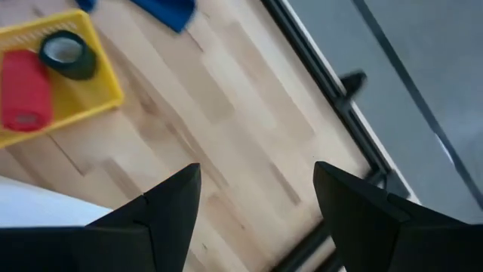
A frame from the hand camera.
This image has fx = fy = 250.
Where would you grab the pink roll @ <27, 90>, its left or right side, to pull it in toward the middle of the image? Right
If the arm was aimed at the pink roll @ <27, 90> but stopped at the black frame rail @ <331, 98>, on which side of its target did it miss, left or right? Right
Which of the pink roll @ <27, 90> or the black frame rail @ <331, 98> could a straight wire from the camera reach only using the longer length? The black frame rail
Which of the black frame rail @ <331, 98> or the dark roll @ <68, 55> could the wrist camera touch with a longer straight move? The black frame rail
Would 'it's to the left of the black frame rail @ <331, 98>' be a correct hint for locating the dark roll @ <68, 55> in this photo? Yes
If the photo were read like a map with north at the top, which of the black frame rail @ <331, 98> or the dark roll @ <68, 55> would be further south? The black frame rail
